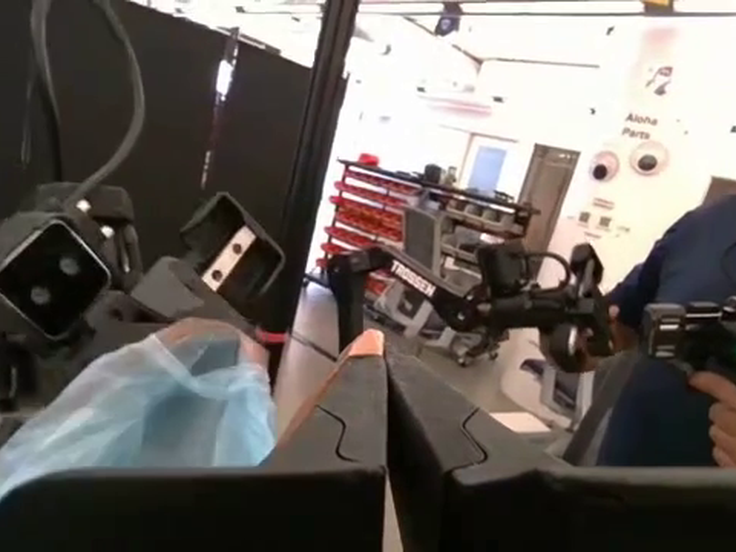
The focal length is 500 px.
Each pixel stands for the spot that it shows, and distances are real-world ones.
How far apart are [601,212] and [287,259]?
2630 millimetres

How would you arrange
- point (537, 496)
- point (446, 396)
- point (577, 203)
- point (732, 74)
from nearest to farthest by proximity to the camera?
point (537, 496), point (446, 396), point (732, 74), point (577, 203)

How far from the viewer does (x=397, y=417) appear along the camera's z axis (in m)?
0.083

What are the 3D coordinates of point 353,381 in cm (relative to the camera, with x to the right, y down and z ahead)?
(-0.3, 1.8, 8.4)

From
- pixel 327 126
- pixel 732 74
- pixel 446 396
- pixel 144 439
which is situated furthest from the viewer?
pixel 732 74

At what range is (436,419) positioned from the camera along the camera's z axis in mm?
71

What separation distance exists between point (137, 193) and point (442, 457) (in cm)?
270.8

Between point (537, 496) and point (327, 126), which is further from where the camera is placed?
point (327, 126)

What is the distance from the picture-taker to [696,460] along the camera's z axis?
0.655m

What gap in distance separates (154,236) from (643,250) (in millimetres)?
2622

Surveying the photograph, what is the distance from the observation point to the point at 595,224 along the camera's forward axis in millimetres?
2890

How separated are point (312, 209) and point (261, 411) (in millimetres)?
515

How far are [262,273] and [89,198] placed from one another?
4.51 inches

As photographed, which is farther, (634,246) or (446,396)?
(634,246)

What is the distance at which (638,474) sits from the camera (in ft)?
0.119

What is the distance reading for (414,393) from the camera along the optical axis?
80mm

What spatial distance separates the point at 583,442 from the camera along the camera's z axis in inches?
54.72

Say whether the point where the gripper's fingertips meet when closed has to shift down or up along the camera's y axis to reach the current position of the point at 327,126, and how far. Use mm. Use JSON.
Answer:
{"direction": "up", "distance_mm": 214}

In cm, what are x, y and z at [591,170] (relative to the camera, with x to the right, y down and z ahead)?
(127.9, -60.4, 292.2)

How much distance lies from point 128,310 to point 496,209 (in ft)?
11.811

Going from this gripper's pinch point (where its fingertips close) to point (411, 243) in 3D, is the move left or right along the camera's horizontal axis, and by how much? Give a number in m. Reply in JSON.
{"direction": "right", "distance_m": 0.267}

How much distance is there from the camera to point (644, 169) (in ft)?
8.933

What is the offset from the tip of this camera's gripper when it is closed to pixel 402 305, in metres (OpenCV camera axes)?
(0.193, 0.156, 2.826)

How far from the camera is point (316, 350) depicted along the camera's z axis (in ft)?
10.868

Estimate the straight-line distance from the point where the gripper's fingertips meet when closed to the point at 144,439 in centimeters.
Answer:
11.6

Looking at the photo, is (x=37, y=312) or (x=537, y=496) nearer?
(x=537, y=496)

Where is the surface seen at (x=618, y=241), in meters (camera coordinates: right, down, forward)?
(1.381, -0.190, 2.808)
